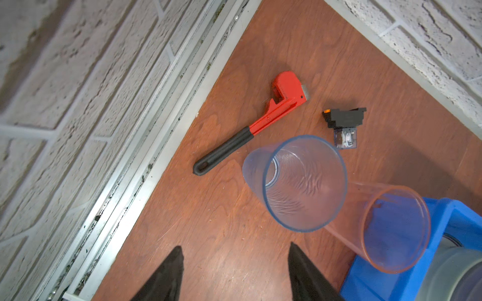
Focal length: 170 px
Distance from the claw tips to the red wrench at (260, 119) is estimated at 214 millimeters.
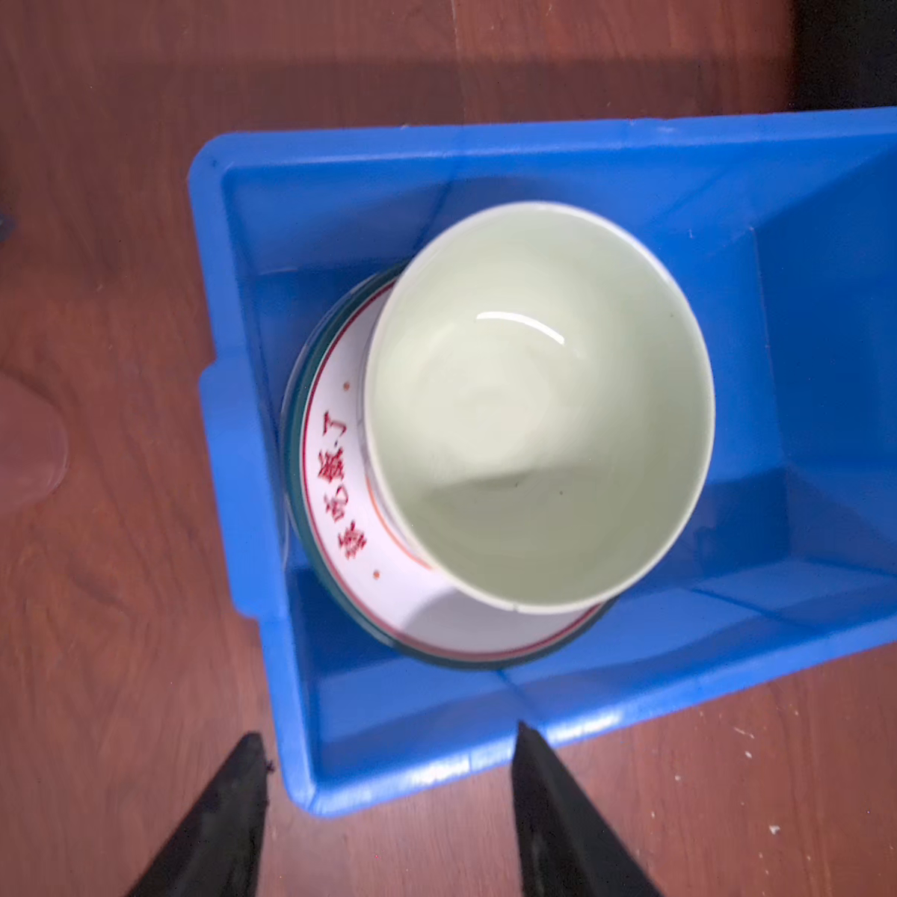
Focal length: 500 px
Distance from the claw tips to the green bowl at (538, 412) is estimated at 186 millimeters.
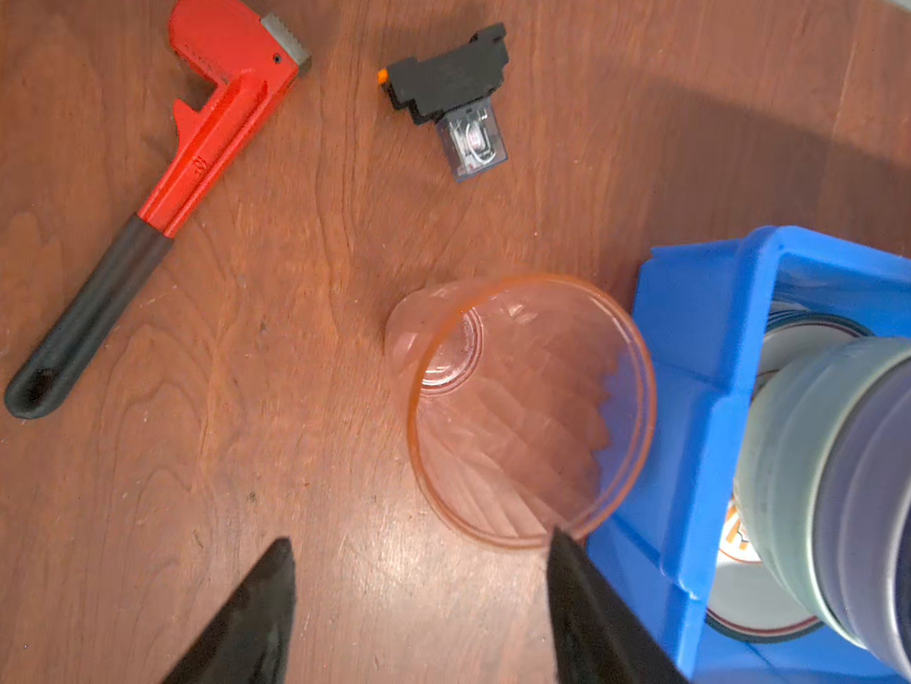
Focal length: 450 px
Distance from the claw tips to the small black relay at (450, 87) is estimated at 220 millimeters.
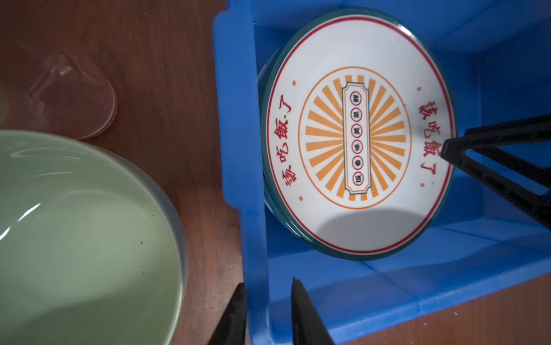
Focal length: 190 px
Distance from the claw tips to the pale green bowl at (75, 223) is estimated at 171 millimeters.
